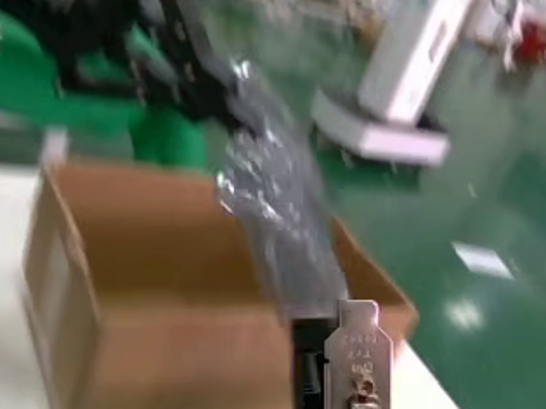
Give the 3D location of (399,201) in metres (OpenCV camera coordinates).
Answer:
(0.612, -0.010, 3.259)

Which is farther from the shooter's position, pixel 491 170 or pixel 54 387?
pixel 491 170

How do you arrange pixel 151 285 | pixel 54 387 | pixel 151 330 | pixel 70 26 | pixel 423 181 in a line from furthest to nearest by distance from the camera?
pixel 423 181, pixel 151 285, pixel 54 387, pixel 151 330, pixel 70 26

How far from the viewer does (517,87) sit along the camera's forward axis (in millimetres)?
6479

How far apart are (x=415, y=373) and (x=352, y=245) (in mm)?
209

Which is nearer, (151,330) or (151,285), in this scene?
(151,330)

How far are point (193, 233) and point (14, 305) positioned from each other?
7.94 inches

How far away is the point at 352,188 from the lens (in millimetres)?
3217

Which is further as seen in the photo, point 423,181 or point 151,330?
point 423,181

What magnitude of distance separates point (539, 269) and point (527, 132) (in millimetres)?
2481

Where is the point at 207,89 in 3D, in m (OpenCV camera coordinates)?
(-0.036, -0.063, 0.385)

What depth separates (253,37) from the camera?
202.79 inches

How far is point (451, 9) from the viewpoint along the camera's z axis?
10.153ft

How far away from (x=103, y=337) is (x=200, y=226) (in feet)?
0.936

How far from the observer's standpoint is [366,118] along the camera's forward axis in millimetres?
3303

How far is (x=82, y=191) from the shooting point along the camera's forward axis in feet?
2.300

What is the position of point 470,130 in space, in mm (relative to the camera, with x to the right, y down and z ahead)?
(1413, -524, 4814)

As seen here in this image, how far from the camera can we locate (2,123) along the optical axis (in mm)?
2662

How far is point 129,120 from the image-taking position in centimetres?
167.6

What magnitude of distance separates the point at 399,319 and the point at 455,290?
211.6 cm

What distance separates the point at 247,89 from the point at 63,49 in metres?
0.106

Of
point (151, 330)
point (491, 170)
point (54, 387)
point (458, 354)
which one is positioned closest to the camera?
point (151, 330)

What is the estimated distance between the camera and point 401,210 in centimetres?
316.0
